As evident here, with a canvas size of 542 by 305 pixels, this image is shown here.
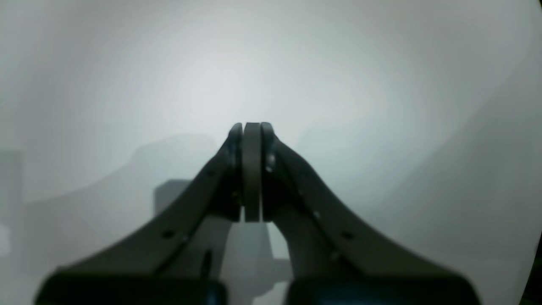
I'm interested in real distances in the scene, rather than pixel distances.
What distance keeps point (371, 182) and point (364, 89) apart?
2.65 inches

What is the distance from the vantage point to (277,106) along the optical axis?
5.69 inches

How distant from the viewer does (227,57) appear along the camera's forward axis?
13.4 cm

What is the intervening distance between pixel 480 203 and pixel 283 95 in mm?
211

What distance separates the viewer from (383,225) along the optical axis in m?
0.18

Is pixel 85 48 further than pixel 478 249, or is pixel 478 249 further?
pixel 478 249

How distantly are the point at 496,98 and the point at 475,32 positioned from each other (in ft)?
0.20

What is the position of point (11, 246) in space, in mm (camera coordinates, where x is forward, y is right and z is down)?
(112, -129, 47)

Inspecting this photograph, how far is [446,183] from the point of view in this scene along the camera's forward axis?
0.19 meters

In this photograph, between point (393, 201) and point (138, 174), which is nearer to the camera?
point (138, 174)

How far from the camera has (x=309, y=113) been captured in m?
0.15

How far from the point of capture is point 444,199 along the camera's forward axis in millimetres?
195

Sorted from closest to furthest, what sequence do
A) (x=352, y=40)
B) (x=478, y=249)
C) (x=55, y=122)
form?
(x=55, y=122)
(x=352, y=40)
(x=478, y=249)

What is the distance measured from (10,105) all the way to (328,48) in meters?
0.17

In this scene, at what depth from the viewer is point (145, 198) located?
12.8 cm

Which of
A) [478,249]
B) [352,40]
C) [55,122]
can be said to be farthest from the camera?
[478,249]

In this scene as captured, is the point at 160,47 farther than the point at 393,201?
No

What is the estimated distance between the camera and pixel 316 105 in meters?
0.15

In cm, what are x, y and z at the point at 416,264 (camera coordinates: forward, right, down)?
(4.9, 3.1, 2.4)

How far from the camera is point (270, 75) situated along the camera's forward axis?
5.60 inches

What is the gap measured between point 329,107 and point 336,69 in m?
0.03

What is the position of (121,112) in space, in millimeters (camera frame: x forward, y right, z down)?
(121, -79, -21)

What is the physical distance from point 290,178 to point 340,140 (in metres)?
0.09
